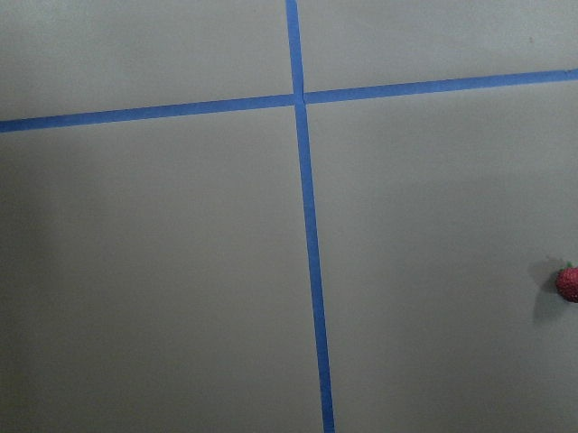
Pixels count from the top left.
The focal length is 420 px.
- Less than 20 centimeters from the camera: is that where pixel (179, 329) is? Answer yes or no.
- no
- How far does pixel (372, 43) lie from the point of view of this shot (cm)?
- 36.0 centimeters
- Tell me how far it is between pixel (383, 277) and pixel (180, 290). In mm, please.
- 179 millimeters
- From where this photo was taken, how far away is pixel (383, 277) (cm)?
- 37.0 centimeters
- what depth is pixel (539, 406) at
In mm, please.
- 376 millimeters
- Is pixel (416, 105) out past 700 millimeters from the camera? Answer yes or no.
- no
